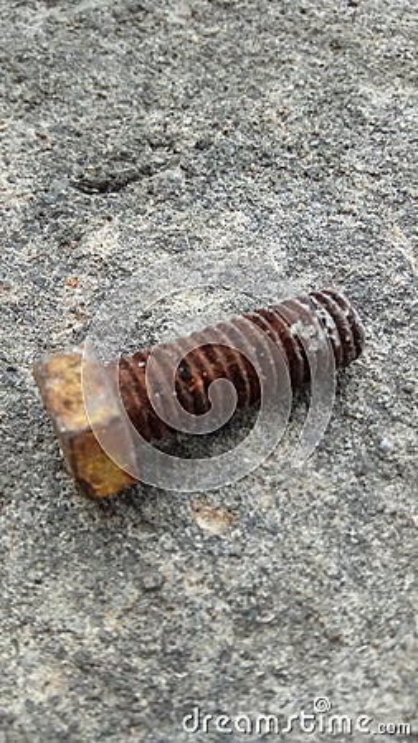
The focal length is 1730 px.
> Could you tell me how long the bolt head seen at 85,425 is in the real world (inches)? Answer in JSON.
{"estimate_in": 0.6}
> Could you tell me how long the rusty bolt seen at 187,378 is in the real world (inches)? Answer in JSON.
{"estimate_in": 1.3}
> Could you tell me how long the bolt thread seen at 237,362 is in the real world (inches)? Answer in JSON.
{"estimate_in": 1.1}
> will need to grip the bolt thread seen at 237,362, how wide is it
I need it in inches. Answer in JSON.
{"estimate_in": 0.4}
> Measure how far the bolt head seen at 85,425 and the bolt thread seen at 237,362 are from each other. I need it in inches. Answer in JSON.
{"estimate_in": 0.7}
